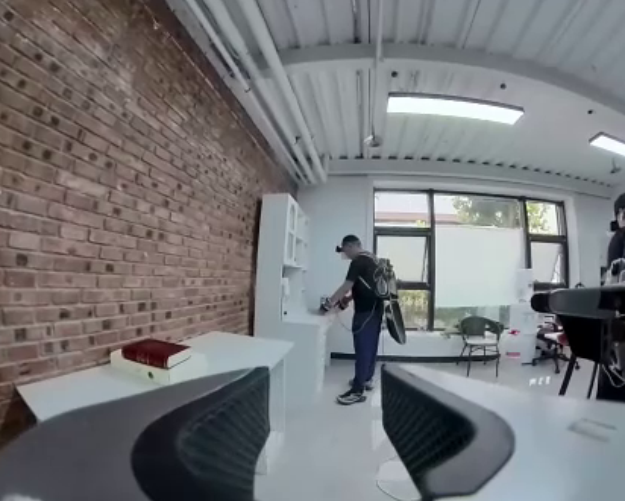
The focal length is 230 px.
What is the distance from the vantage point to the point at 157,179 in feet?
3.35

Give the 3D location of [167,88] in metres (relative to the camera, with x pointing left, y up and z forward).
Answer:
(0.772, 0.846, 0.969)

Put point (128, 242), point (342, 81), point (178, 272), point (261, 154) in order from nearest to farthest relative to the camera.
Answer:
point (128, 242) < point (178, 272) < point (342, 81) < point (261, 154)

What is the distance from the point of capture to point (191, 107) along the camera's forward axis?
3.858ft

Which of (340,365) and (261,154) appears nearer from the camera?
(261,154)

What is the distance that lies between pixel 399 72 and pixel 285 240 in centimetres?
177.2

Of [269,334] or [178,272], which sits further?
[269,334]

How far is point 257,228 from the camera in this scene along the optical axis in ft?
7.07

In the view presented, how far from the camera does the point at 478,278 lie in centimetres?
297.5

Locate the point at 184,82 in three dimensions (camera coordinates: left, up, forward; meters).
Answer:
(0.747, 0.957, 1.071)

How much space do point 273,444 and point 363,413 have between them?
0.83 metres

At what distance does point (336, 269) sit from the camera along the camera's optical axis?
10.226 ft

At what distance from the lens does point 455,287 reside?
303.1cm

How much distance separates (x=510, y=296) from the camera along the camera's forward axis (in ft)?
9.27

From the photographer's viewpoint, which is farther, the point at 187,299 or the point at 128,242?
the point at 187,299

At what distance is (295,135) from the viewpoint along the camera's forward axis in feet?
7.17

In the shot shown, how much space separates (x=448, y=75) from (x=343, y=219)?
2123mm

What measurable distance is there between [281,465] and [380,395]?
1.26 meters

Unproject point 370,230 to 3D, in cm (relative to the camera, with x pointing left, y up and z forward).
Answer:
(-80.7, 28.9, 310.5)

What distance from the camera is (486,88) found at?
1.53 meters

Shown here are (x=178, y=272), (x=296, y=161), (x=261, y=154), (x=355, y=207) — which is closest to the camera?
(x=178, y=272)

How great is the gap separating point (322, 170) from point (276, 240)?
51.91 inches

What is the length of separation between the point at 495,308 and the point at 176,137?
4251 millimetres
